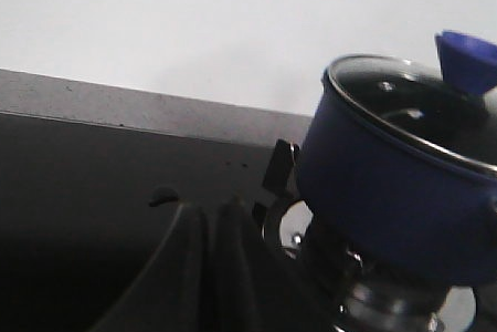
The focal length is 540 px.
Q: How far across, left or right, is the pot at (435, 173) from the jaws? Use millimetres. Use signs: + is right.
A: 124
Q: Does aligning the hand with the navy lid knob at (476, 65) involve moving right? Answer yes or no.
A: yes
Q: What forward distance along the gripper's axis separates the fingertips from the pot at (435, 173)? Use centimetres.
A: 16.5
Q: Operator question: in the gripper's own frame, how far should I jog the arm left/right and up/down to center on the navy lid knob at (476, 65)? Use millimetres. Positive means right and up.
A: 159, -30
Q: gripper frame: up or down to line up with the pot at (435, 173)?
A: down
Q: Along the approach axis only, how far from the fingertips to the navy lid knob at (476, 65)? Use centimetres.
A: 20.9
